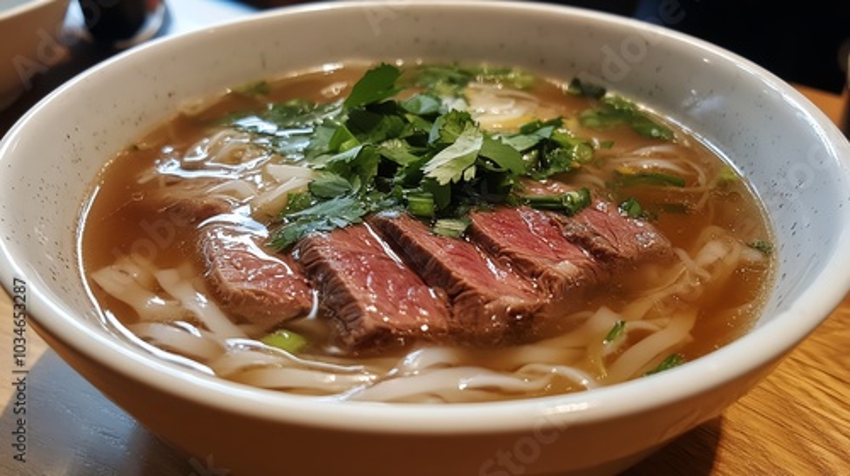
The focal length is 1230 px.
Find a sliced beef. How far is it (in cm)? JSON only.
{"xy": [466, 283], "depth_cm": 27.6}
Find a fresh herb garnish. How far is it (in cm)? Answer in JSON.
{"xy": [413, 153], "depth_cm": 31.6}
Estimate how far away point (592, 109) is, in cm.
37.3
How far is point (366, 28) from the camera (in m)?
0.393
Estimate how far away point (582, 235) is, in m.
0.298
